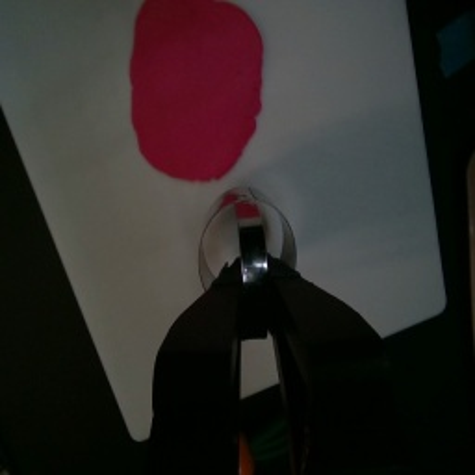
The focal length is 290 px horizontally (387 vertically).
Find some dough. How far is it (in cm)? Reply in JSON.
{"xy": [193, 84], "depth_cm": 18.3}
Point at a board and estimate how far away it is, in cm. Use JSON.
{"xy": [353, 167], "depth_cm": 20.1}
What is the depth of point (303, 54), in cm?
18.5
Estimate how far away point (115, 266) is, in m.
0.202
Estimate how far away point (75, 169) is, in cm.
18.8
